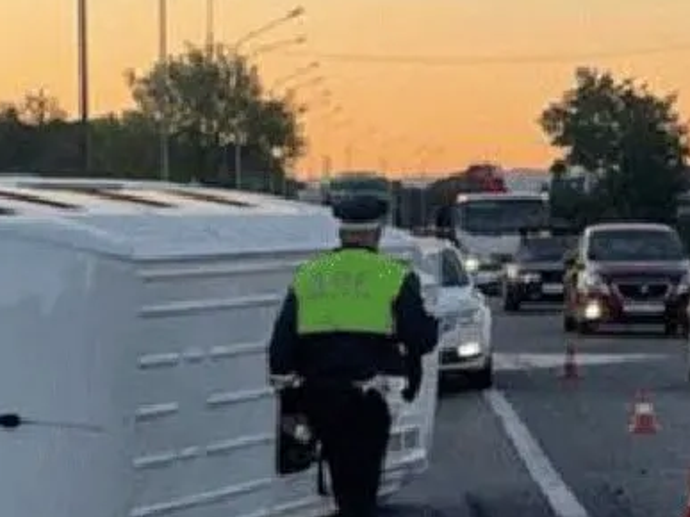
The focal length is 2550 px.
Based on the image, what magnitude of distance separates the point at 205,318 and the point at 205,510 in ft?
2.82

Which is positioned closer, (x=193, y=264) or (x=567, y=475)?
(x=193, y=264)

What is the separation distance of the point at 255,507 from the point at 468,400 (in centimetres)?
1122

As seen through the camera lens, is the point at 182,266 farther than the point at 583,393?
No

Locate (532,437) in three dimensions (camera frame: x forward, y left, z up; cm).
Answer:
(1907, -139, -134)

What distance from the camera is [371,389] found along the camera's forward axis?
34.7ft

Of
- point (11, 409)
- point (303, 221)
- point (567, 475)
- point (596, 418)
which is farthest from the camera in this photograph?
point (596, 418)

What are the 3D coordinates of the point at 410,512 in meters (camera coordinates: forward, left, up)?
(14.18, -0.37, -1.41)

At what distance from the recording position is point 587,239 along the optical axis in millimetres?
38447

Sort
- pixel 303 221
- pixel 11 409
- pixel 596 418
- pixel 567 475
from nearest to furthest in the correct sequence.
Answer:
pixel 11 409 → pixel 303 221 → pixel 567 475 → pixel 596 418

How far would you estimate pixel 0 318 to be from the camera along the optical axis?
10113 millimetres

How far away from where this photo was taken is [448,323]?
23895 mm

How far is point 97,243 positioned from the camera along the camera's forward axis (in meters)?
10.4

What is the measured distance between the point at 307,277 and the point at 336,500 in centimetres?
93

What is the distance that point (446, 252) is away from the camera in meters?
25.4

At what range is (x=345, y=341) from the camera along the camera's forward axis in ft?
34.5

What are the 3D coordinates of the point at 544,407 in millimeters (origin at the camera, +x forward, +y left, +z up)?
(22223, -1733, -1293)

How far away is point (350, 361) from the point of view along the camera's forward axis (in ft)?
34.5

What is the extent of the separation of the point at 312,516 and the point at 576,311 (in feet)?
81.3

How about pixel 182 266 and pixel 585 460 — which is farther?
pixel 585 460

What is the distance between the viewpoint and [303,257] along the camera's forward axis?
502 inches

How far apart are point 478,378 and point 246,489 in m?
12.7

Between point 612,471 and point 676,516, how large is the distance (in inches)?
101
